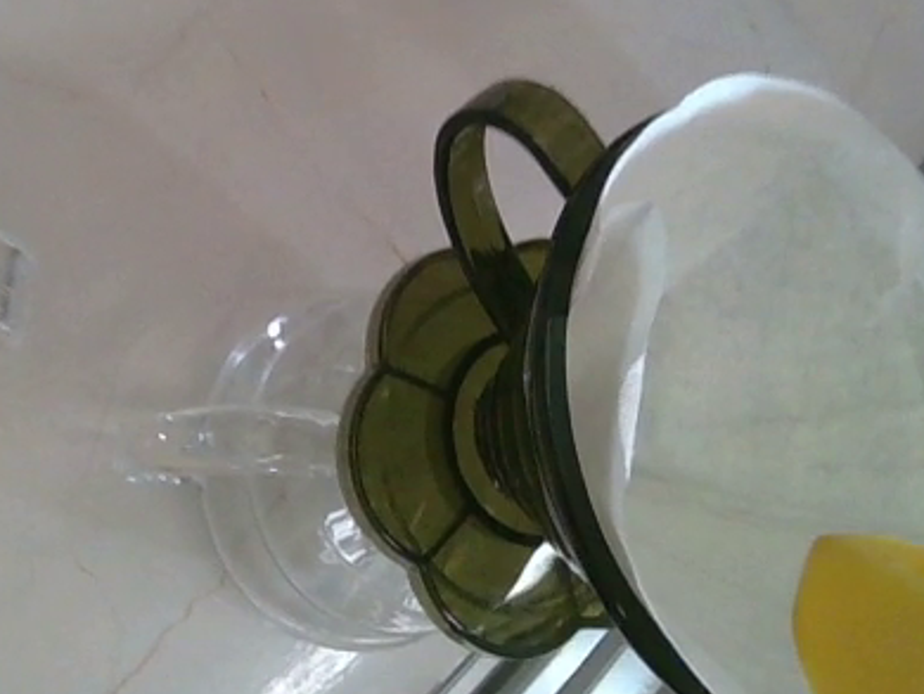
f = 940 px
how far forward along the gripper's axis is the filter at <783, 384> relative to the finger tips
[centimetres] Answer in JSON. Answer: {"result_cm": 8.6}
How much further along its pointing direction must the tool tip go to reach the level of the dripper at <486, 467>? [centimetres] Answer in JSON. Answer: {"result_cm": 9.7}
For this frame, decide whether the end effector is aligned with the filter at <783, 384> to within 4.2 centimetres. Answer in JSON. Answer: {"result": false}
